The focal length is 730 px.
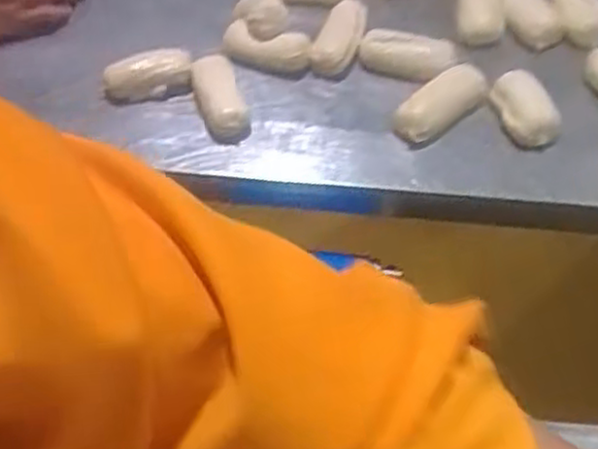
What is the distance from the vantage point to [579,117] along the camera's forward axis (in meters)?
0.720

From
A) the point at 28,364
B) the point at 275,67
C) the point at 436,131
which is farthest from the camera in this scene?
the point at 275,67

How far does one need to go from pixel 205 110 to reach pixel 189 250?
475 millimetres

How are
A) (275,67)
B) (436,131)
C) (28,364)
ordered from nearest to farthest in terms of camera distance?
(28,364) < (436,131) < (275,67)

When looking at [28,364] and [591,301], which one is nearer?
[28,364]

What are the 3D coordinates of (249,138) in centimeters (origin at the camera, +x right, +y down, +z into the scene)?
(-5.0, -8.3, 70.8)

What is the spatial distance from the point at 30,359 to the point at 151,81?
0.554m

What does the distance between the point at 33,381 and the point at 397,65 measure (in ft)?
1.990

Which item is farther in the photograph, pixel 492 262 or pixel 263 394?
pixel 492 262

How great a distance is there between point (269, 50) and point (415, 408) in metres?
0.576

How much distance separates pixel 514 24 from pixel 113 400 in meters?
0.637

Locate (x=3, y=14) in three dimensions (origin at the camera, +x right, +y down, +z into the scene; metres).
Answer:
(-0.322, -0.229, 0.774)

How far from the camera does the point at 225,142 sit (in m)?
0.713

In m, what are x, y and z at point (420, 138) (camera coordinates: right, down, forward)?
(0.109, -0.078, 0.682)

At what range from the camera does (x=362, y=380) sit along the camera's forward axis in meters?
0.226

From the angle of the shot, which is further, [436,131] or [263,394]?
[436,131]

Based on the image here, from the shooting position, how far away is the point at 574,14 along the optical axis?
73.5 centimetres

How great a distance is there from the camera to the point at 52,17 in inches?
31.18

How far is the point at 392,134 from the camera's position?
2.235ft

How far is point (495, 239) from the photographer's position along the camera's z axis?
69.1 centimetres

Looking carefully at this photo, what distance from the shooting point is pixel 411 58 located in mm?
751

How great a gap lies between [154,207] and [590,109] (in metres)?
0.579

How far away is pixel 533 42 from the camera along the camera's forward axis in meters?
0.749
